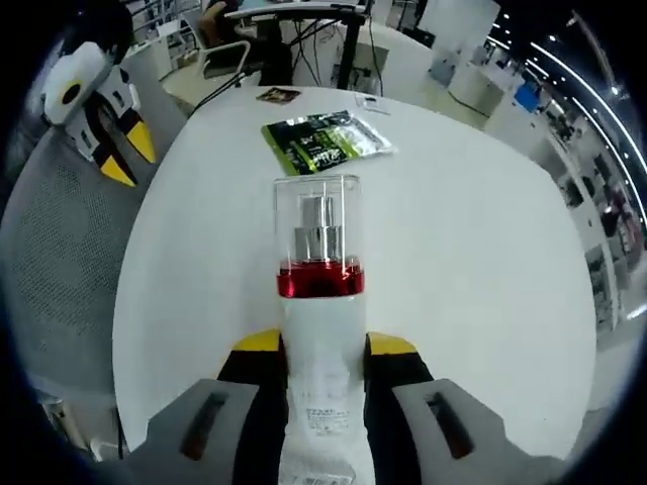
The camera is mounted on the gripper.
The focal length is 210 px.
camera-to-surface at 184,324 distance (m) = 0.145
camera-to-surface at 269,338 distance (m) = 0.092
camera-to-surface at 225,389 distance (m) = 0.053
camera-to-surface at 197,342 distance (m) = 0.141
camera-to-surface at 147,172 distance (m) = 0.206
camera-to-surface at 473,173 distance (m) = 0.290
the surface at 330,363 depth value (m) = 0.082
